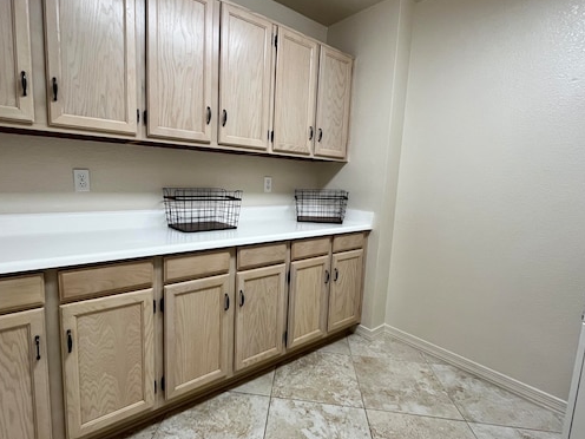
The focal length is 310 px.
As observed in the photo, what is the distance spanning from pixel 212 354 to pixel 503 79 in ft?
7.39

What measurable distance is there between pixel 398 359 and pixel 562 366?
85 cm

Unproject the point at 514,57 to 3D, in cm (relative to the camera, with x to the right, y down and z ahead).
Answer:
(124, -92, 187)

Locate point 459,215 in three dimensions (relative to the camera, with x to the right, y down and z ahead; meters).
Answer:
(1.08, -0.03, 2.12)

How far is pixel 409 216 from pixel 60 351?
221 cm

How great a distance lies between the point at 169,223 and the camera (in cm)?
181

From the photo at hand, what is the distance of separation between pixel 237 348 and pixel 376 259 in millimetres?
1230

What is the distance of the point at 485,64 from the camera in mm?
1976

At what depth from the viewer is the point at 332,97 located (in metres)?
2.27

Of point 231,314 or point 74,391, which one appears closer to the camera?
point 74,391

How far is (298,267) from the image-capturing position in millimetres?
1925

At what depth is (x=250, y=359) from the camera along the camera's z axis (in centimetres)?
174

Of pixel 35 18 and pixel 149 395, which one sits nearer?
pixel 35 18

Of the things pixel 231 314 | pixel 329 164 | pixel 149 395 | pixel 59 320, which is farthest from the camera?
pixel 329 164

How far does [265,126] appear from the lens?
1913 millimetres

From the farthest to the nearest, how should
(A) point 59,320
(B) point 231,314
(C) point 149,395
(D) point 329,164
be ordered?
(D) point 329,164 → (B) point 231,314 → (C) point 149,395 → (A) point 59,320

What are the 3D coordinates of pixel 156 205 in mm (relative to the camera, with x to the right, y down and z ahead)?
(-826, -81, 1781)

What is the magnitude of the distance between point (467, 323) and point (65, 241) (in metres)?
2.38

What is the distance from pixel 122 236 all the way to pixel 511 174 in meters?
2.17

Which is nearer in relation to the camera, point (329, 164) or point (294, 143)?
point (294, 143)

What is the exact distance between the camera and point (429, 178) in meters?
2.25

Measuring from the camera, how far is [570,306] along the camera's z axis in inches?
69.2

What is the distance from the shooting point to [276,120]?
197 cm
